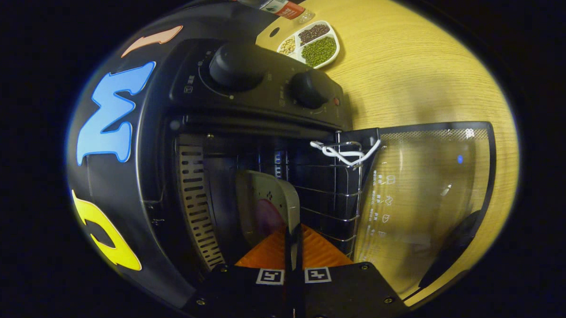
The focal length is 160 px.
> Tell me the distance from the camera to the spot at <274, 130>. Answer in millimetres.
103
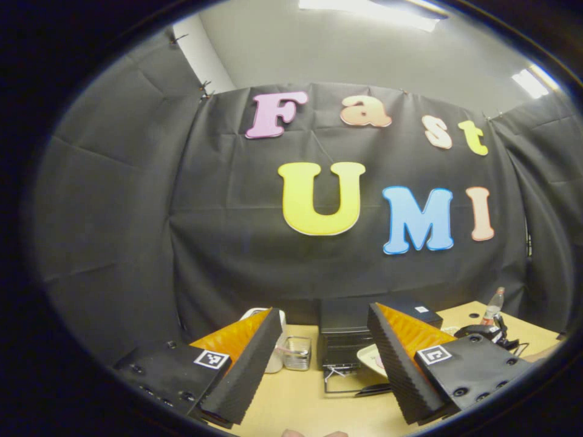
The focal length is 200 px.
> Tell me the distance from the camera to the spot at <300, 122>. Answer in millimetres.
802
